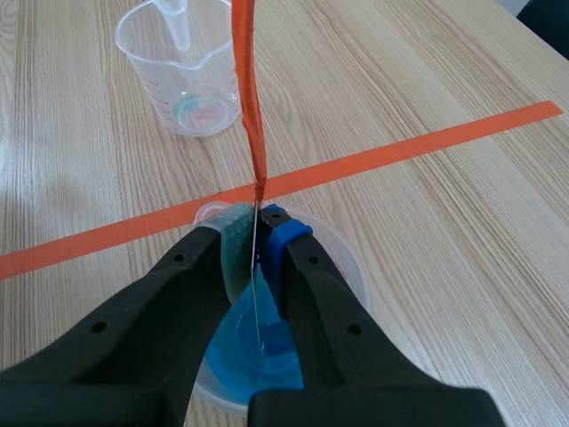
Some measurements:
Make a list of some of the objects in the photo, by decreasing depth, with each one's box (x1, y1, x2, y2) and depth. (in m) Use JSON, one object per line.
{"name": "orange tape strip", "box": [0, 101, 562, 279], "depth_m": 0.262}
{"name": "clear plastic measuring cup", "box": [115, 0, 240, 136], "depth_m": 0.256}
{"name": "clear plastic cup", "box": [194, 202, 372, 416], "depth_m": 0.202}
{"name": "clear plastic measuring cup", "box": [194, 202, 372, 416], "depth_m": 0.199}

